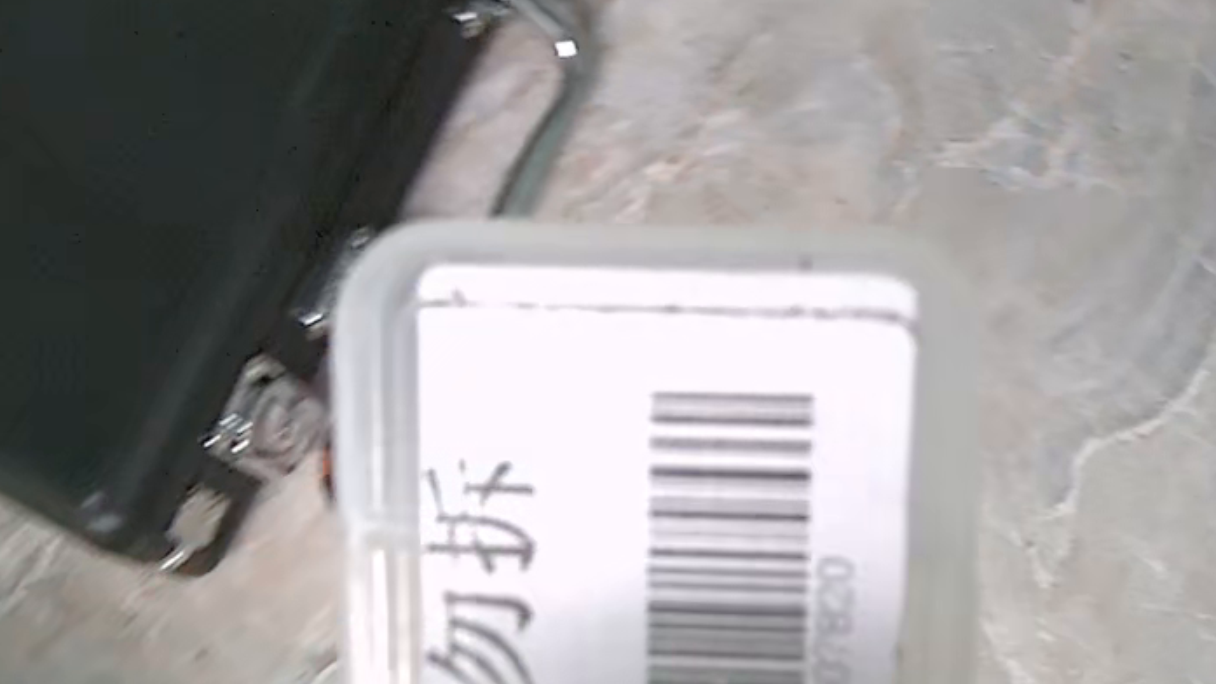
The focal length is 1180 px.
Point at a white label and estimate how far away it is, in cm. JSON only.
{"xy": [663, 428], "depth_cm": 7.7}
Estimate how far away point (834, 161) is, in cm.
39.0
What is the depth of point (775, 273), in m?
0.08
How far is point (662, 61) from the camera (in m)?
0.41
